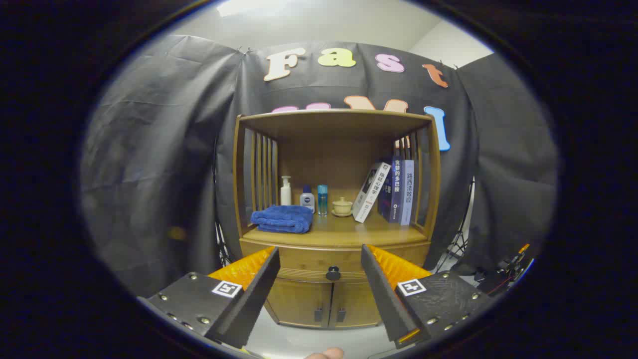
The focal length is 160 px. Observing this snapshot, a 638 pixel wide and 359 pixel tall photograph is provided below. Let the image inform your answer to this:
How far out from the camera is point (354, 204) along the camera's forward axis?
0.688m

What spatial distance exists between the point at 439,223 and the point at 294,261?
0.933m

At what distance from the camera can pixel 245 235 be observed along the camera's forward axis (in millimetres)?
422

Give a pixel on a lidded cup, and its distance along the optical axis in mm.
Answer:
[342,206], 621 mm

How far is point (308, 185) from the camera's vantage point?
0.680 meters

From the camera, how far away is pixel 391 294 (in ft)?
0.210

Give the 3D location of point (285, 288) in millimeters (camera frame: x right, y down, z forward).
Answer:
(-113, 361, 400)

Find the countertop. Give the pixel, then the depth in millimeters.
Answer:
[344,235], 454 millimeters

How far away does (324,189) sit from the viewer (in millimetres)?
644

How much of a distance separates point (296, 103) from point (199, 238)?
0.966 m

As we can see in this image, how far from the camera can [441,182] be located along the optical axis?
755 millimetres

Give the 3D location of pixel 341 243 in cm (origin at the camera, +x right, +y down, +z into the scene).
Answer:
(5.0, 17.0, 40.1)

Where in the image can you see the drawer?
[324,267]

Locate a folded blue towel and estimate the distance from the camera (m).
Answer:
(282, 219), 0.458 m

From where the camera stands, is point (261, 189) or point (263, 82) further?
point (263, 82)

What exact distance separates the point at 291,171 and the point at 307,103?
1.371 ft

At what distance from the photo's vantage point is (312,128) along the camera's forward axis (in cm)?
51.8

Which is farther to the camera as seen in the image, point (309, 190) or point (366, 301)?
point (309, 190)

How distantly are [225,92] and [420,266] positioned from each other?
128.0 cm

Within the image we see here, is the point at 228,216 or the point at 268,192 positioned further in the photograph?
the point at 228,216

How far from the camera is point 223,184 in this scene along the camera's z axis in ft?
2.438
